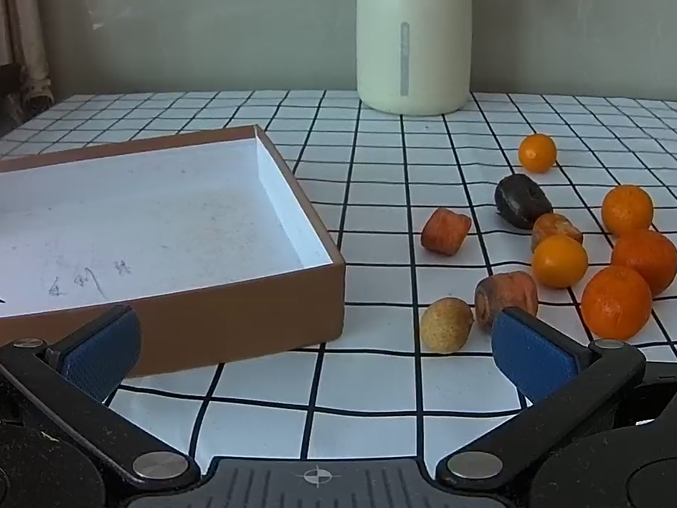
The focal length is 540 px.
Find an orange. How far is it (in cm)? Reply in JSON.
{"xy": [614, 299], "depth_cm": 23.9}
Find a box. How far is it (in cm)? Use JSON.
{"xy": [201, 228], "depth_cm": 36.9}
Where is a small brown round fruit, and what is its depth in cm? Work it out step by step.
Location: (444, 328)
Endpoints: (440, 353), (450, 297)
Size in pixels = sqrt((450 - 440)^2 + (353 - 297)^2) = 57 px
Physical size ≈ 2.8 cm
Distance = focal length * physical size / size in pixels = 540 * 2.8 / 57 = 26.5 cm
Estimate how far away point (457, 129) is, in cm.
54.7
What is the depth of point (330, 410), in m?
0.221
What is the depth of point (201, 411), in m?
0.222
